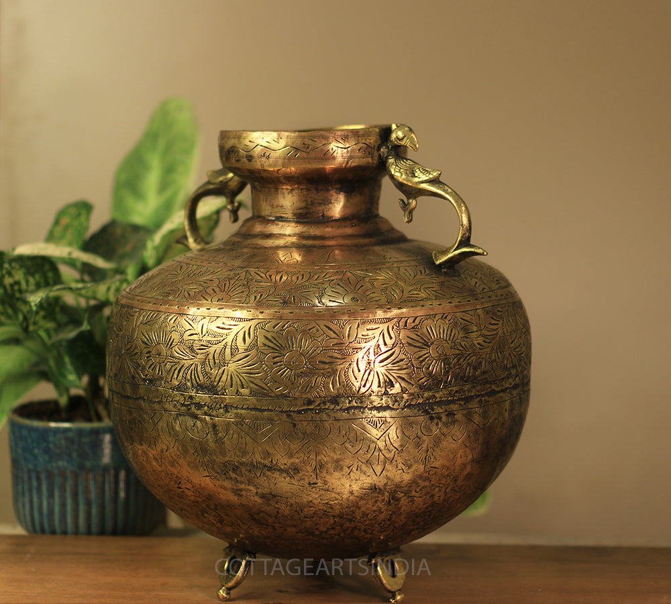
the blue ceramic planter seen at 76,480 width (real): 14.0 centimeters.
range to the blue ceramic planter seen at 76,480: 105.2 centimeters.
the vintage brass pot seen at 319,356 width: 27.9 centimeters.
the green leaf seen at 158,167 span across: 5.9 centimeters.
length estimate for the pot rim seen at 306,131: 11.4 centimeters.
the parrot-shaped handle seen at 426,186 len: 10.1 centimeters.
approx. length of the flared neck seen at 310,171: 10.8 centimeters.
